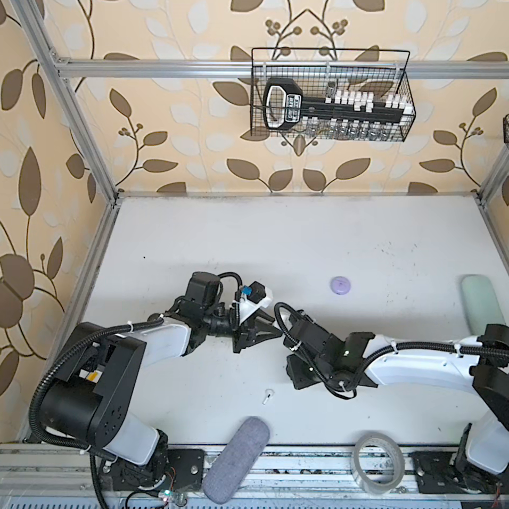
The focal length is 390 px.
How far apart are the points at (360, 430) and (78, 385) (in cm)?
57.3
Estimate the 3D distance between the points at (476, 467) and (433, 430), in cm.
17.6
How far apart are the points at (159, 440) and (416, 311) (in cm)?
65.4
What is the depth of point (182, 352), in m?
0.662
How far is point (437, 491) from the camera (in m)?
0.729
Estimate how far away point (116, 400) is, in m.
0.458
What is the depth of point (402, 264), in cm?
106.1
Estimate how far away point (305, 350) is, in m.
0.670
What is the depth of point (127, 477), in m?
0.691
